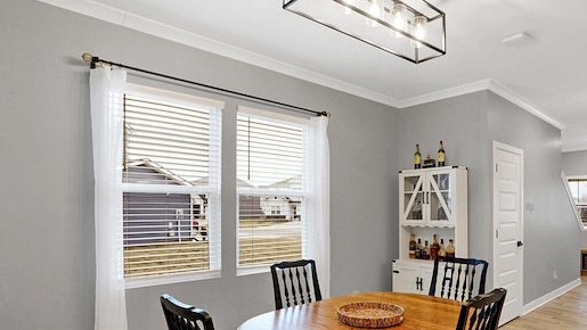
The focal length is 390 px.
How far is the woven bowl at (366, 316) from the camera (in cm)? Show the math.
Edges: (336, 313), (403, 316)
Actual size ~ 36.5 cm
Size in the image = sqrt((403 - 336)**2 + (316 - 313)**2) = 67 px
Distance = focal length * actual size / size in the image = 390 * 36.5 / 67 = 212.5 cm
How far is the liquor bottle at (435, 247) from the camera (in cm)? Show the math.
Edges: (434, 234), (434, 260)
Actual size ~ 29.8 cm
Size in the image = 260 - 234 = 26 px
Distance = focal length * actual size / size in the image = 390 * 29.8 / 26 = 447.0 cm
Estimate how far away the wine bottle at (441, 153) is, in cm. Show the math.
Edges: (441, 140), (441, 166)
Actual size ~ 29.4 cm
Size in the image = 166 - 140 = 26 px
Distance = focal length * actual size / size in the image = 390 * 29.4 / 26 = 441.0 cm
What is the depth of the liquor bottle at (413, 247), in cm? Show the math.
Edges: (412, 233), (412, 258)
Actual size ~ 30.2 cm
Size in the image = 258 - 233 = 25 px
Distance = focal length * actual size / size in the image = 390 * 30.2 / 25 = 471.1 cm
